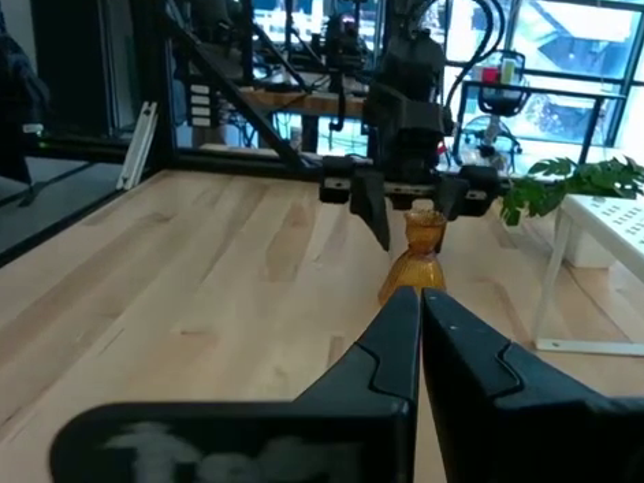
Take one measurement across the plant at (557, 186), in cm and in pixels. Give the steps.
Actual size ≈ 16.4 cm
Edge pixels: (503, 199), (641, 167)
Size in the image = sqrt((641 - 503)^2 + (199 - 167)^2) = 142 px
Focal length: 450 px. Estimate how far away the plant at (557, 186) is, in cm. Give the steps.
Distance from the camera = focal length * actual size / size in the image = 450 * 16.4 / 142 = 52.0 cm
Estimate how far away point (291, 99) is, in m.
1.639
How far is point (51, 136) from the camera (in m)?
0.766
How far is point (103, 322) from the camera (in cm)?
36.3
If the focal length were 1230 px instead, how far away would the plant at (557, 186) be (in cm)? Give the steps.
Distance from the camera = focal length * actual size / size in the image = 1230 * 16.4 / 142 = 142.1 cm
